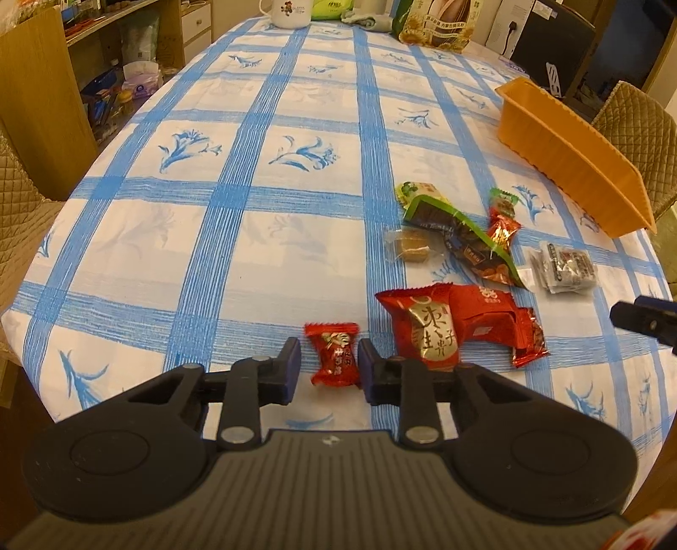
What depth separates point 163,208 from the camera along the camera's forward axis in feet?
0.705

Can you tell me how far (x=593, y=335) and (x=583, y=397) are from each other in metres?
0.065

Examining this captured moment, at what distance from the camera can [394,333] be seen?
0.612ft

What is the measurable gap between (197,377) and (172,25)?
1.282 meters

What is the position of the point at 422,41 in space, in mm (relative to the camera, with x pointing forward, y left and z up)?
(530, -198, 485)

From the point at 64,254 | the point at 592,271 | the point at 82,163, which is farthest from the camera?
the point at 82,163

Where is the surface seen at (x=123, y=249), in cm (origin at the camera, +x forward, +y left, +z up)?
(19.1, 14.8, 1.3)

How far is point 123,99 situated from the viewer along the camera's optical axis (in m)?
0.700

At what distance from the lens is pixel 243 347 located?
170 mm

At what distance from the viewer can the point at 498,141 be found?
1.135 feet

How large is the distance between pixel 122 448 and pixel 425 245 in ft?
0.679

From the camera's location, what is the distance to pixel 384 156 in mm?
279

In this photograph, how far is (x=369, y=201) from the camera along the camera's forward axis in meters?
0.244

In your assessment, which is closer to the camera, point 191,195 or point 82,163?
point 191,195

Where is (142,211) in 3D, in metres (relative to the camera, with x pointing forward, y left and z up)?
(0.211, 0.145, 0.043)

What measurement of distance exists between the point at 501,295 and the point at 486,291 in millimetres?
13

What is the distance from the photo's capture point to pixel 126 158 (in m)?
0.241

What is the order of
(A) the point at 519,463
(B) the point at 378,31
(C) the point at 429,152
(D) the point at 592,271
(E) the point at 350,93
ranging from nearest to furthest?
(A) the point at 519,463
(D) the point at 592,271
(C) the point at 429,152
(E) the point at 350,93
(B) the point at 378,31

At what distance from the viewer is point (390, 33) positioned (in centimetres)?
54.7

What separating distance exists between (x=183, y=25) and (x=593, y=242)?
4.413ft

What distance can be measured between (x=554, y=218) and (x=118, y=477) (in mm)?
386

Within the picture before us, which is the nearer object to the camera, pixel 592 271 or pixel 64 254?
pixel 64 254
